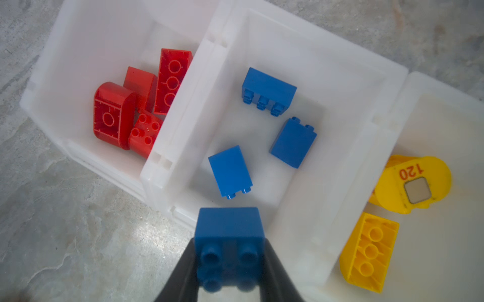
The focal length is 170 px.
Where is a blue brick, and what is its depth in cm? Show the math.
Position in the image: (266, 91)
Endpoints: (243, 83), (290, 103)
Size in the image = √((290 − 243)² + (103 − 83)²) = 51 px
Actual size ≈ 4.7 cm
Distance = focal length × actual size / size in the image = 170 × 4.7 / 51 = 15.7 cm
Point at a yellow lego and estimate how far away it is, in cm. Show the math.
Position in the image: (365, 256)
Endpoints: (357, 285), (378, 217)
Size in the image = √((378 − 357)² + (285 − 217)²) = 71 px
Actual size ≈ 6.4 cm
Distance = focal length × actual size / size in the image = 170 × 6.4 / 71 = 15.3 cm
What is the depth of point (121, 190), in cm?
20.7
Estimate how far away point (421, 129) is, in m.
0.14
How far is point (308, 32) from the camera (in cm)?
11.2
